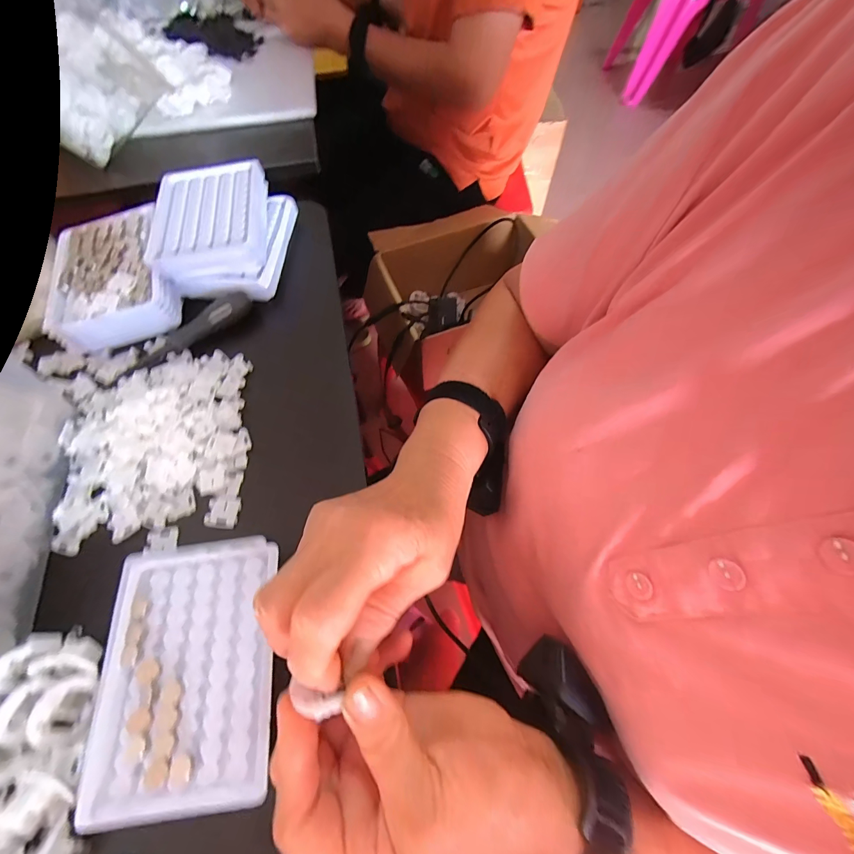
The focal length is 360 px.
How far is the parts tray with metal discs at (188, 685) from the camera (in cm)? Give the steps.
Endpoints: (182, 546), (169, 821)
True size ~ 16.7 cm
Apparent size = sqrt((182 - 169)**2 + (821 - 546)**2) = 275 px
Depth = focal length * true size / apparent size = 360 * 16.7 / 275 = 21.9 cm
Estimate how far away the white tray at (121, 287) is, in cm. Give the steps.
Endpoints: (43, 330), (176, 290)
True size ~ 13.4 cm
Apparent size = sqrt((176 - 43)**2 + (330 - 290)**2) = 139 px
Depth = focal length * true size / apparent size = 360 * 13.4 / 139 = 34.7 cm
